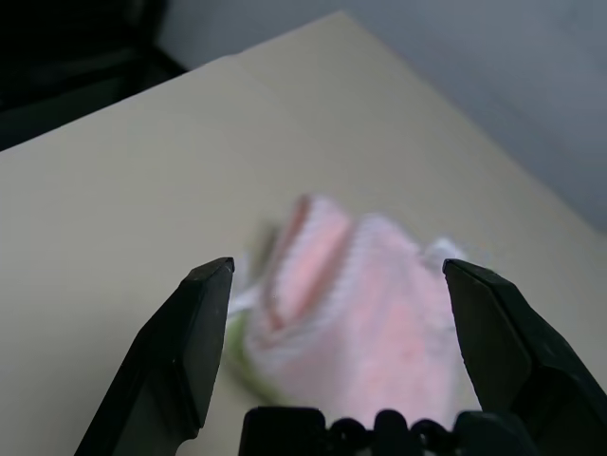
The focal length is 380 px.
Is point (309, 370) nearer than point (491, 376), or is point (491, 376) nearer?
point (491, 376)

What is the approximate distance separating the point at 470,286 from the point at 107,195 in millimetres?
260

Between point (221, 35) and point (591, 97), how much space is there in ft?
3.463

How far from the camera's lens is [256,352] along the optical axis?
0.239 metres

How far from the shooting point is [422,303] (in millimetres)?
272

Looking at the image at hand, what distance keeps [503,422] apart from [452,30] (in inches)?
41.90

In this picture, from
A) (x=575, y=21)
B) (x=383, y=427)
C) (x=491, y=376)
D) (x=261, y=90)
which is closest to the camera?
(x=383, y=427)

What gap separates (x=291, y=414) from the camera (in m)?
0.064

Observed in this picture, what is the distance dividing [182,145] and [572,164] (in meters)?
0.997

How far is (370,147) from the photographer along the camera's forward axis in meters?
0.558

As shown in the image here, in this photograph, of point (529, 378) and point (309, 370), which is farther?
point (309, 370)

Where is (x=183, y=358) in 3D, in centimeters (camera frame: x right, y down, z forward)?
(-2.4, 2.5, 7.4)

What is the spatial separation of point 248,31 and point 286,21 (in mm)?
143

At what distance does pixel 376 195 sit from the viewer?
487mm

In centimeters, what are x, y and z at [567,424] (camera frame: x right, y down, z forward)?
(5.2, 3.7, 7.3)

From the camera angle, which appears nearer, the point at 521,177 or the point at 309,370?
the point at 309,370

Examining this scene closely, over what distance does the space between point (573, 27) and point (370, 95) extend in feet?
1.702

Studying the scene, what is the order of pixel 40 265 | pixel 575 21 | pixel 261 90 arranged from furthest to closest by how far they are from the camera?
pixel 575 21 > pixel 261 90 > pixel 40 265

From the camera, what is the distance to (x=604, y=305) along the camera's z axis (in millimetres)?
692

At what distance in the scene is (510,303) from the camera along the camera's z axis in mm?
93

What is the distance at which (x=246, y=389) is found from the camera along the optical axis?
24.8 centimetres

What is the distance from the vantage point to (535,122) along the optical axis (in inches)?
36.47

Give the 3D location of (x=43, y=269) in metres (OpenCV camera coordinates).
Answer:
(-0.156, 0.022, 0.223)
